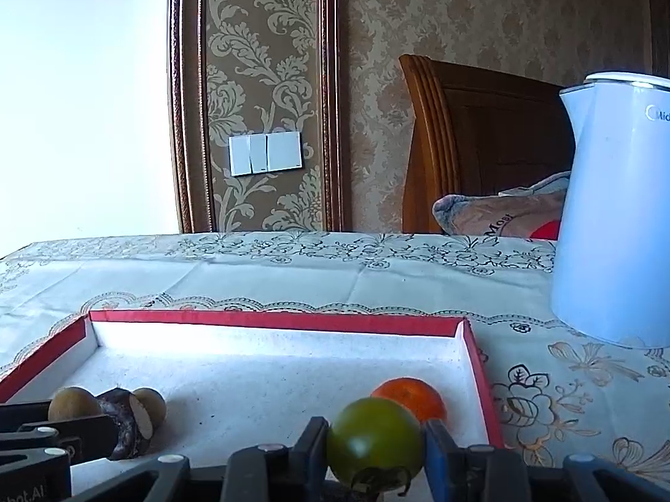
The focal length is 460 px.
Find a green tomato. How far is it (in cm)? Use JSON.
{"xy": [374, 438], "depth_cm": 12.7}
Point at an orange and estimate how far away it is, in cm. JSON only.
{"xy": [425, 394], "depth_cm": 24.8}
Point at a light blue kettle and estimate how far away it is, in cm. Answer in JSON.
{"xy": [633, 261], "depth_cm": 34.1}
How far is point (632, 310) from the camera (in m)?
0.353
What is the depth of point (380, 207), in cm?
128.7
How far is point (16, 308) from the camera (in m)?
0.436
